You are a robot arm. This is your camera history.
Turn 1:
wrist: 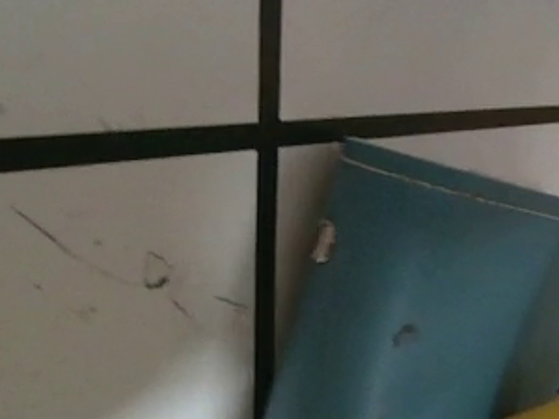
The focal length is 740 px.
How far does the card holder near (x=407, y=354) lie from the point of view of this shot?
That's 0.111 m.

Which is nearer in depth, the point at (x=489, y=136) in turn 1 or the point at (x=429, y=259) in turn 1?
That would be the point at (x=429, y=259) in turn 1.

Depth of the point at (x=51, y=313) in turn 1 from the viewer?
Maybe 0.096 m.

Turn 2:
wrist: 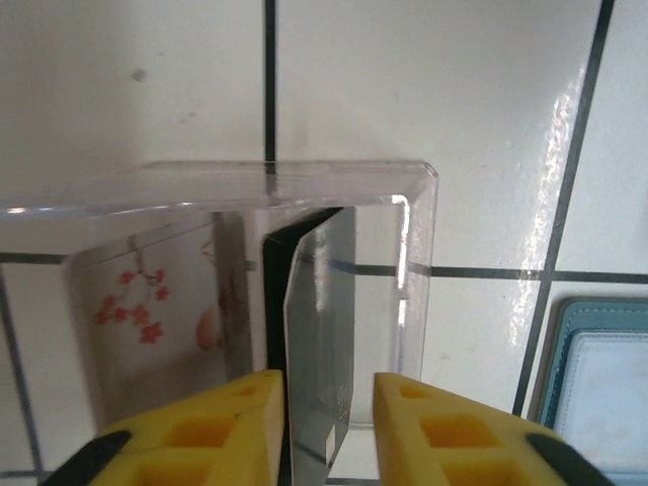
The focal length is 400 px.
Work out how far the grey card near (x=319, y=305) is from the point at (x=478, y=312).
About 0.072 m.

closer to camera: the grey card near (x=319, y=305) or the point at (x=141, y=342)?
The point at (x=141, y=342), it seems.

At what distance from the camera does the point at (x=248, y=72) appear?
Around 0.124 m.

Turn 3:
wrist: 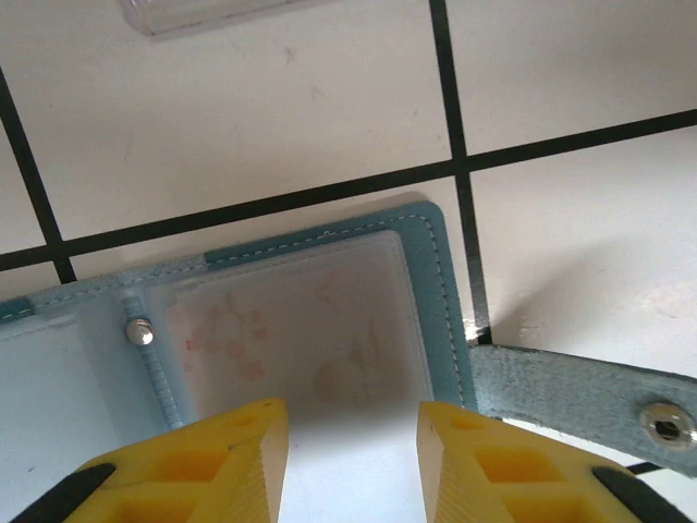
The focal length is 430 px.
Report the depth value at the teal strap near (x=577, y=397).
0.101 m, roughly.

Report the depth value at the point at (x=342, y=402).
The point at (x=342, y=402) sits about 0.107 m away.

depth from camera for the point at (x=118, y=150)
I'd say 0.099 m.

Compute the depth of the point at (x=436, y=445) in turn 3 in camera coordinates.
It's roughly 0.076 m from the lens.

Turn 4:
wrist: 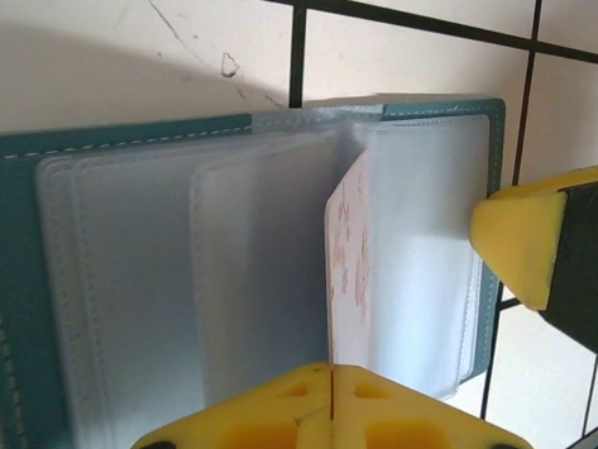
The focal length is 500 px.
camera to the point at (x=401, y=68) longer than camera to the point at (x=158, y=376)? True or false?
true

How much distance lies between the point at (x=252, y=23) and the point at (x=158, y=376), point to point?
My estimate is 0.084 m.

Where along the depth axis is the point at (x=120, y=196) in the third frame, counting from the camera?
Close to 0.101 m.

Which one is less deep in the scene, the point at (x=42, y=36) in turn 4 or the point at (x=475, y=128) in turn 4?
The closer one is the point at (x=42, y=36) in turn 4.

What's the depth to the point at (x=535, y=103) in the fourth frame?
0.180 m.

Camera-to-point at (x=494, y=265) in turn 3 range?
Somewhere near 0.112 m.

